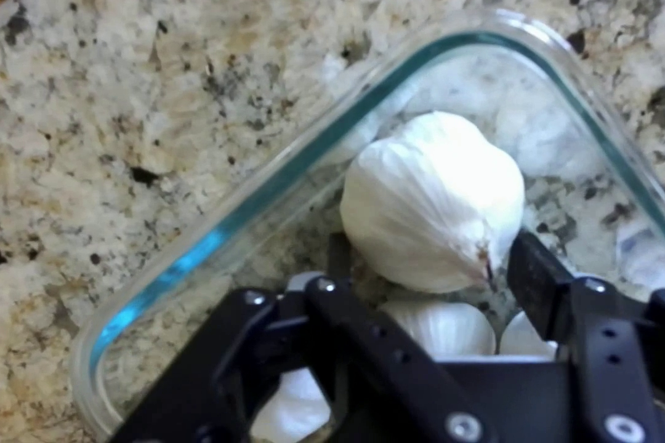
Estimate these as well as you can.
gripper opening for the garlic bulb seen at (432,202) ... 59 millimeters
